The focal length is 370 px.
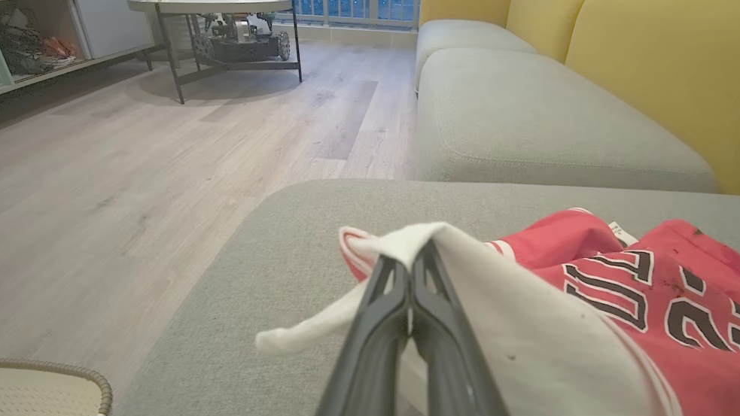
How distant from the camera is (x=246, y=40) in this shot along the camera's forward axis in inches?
99.02

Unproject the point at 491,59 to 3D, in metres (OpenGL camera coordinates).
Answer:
(0.428, 0.526, -1.245)

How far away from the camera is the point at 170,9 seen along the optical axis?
1.625m

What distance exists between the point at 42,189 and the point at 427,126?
4.012 ft

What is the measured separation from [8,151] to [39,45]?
2.311ft

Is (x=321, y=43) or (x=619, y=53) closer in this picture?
(x=619, y=53)

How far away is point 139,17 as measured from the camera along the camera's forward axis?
2141mm

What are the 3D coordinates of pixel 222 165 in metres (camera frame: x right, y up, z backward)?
(-0.519, 0.153, -1.350)

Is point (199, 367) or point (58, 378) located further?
point (58, 378)

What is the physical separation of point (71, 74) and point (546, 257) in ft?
9.317

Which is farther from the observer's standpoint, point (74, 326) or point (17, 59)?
point (17, 59)

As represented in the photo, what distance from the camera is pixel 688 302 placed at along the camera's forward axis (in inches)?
8.82

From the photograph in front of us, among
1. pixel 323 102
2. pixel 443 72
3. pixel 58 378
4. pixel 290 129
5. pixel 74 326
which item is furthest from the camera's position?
pixel 323 102

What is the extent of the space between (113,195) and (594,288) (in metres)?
1.345

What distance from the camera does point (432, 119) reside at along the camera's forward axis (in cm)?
83.9

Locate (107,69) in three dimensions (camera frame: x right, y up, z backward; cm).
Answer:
(-165.7, 87.6, -239.6)

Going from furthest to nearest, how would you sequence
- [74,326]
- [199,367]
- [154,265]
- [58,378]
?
[154,265]
[74,326]
[58,378]
[199,367]

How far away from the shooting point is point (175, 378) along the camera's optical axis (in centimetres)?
28.6

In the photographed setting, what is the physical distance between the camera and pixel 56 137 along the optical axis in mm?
1552

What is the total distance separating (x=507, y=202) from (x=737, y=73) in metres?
0.600

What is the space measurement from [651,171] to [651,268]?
0.564m

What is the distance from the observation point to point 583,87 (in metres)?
0.985

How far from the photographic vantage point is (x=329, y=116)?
174.6 cm
